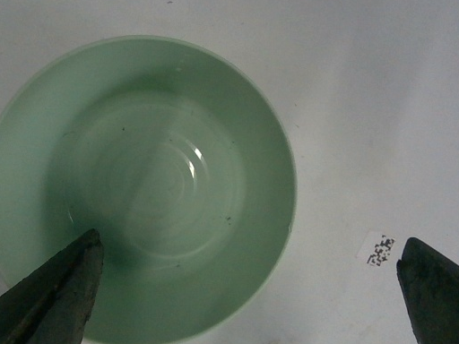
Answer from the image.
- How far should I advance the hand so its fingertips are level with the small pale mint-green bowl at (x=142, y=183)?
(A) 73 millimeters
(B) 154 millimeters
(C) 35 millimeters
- A
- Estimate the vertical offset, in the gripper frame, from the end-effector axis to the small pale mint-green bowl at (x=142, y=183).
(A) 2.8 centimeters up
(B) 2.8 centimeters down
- B
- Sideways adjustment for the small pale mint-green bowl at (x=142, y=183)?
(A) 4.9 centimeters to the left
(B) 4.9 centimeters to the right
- A
